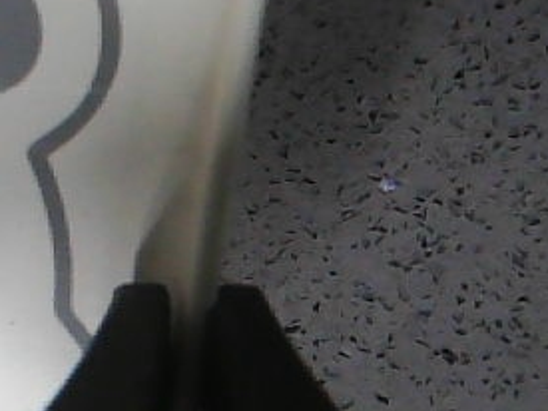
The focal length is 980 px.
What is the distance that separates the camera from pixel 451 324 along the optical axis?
0.229m

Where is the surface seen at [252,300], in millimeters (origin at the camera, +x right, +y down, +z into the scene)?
(-2, 11, 113)

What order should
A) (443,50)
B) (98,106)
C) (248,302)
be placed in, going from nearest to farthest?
(248,302)
(98,106)
(443,50)

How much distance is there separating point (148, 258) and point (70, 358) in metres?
0.027

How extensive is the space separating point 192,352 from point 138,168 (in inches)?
1.05

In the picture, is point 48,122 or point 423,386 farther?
point 423,386

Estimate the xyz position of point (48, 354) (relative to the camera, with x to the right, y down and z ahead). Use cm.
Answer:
(-3.3, 2.2, 14.6)

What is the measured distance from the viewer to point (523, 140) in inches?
8.63

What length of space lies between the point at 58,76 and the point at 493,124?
11.5 cm

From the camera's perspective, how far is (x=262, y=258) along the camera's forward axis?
227mm

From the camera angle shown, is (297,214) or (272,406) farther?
(297,214)

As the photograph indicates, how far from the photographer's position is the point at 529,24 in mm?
215

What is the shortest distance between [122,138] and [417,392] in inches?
4.85

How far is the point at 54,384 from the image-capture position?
0.149 m

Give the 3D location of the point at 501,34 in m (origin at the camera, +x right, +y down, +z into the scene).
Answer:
(0.049, -0.037, 0.215)

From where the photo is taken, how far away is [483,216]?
0.223 m

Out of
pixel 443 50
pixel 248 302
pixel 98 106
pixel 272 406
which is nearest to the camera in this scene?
pixel 272 406

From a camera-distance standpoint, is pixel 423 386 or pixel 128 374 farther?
pixel 423 386

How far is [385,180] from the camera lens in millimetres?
222

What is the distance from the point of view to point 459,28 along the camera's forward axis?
215mm

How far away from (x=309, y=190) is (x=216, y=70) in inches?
3.82

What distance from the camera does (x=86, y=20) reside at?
0.131m

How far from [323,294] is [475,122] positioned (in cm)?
5.1
